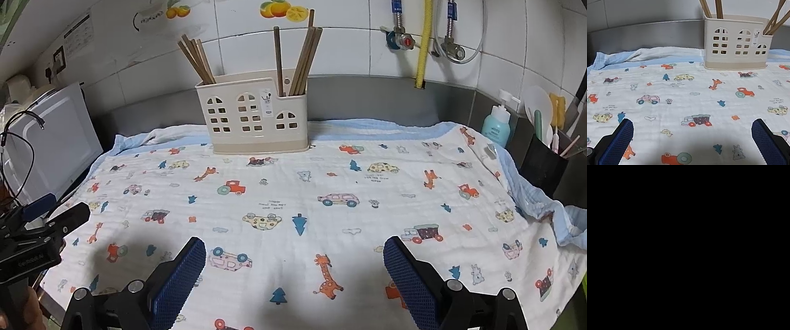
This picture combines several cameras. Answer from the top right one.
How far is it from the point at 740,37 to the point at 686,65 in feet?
0.568

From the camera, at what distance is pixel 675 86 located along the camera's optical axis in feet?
1.142

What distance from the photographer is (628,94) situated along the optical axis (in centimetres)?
32.4

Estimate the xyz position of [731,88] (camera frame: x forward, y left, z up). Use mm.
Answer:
(338, -100, -13)

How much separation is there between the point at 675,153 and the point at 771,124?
18.4 cm

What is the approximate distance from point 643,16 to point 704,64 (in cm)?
25.3

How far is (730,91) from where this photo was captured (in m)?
0.327

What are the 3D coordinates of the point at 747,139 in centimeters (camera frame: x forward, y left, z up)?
(22.4, -10.0, -9.7)

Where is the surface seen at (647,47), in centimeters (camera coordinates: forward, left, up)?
(46.7, 13.6, 11.4)

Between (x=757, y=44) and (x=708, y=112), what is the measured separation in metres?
0.232

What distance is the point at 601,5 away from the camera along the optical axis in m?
0.388

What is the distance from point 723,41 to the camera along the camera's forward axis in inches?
14.02

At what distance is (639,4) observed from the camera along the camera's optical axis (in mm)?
407

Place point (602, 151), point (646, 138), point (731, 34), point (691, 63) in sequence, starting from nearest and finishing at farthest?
1. point (602, 151)
2. point (646, 138)
3. point (731, 34)
4. point (691, 63)

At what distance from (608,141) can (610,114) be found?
8.96 inches

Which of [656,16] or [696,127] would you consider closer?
[696,127]

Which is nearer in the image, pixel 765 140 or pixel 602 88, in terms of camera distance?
pixel 765 140

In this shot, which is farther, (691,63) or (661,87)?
(691,63)

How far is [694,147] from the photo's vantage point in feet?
0.720

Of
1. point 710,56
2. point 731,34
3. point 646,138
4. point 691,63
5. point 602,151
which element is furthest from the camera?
point 691,63

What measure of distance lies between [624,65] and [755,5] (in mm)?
486

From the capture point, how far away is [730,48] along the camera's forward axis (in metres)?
0.365

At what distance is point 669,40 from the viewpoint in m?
0.458
